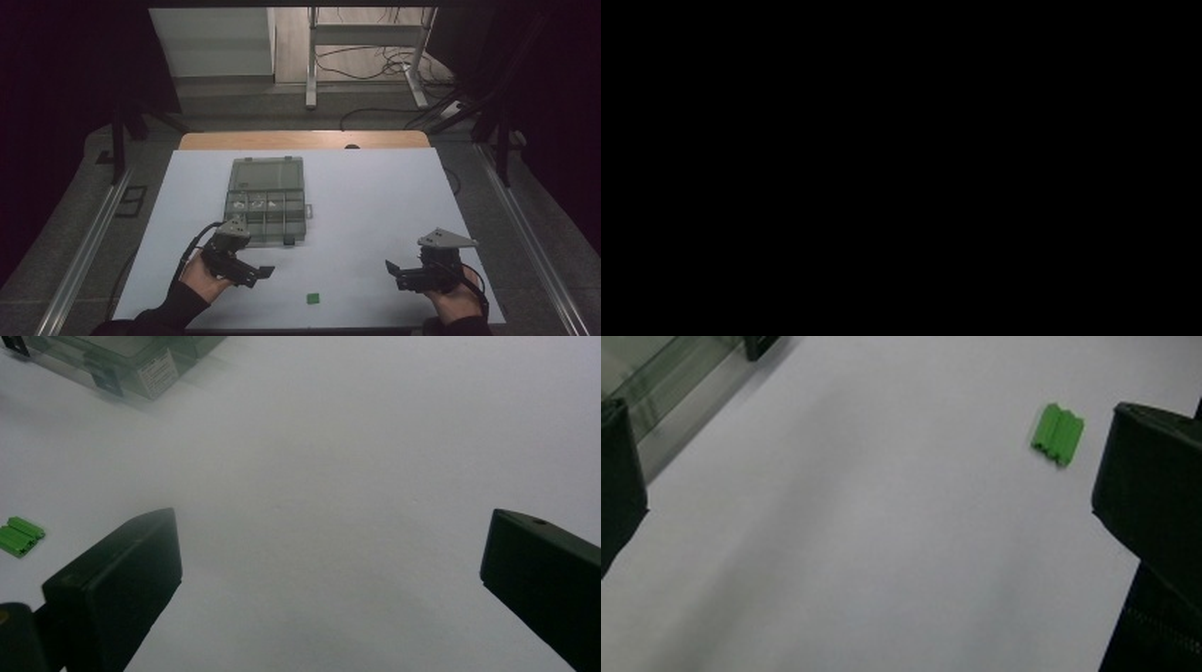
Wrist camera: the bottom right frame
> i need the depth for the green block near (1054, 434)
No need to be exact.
206 millimetres from the camera.
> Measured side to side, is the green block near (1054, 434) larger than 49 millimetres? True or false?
false
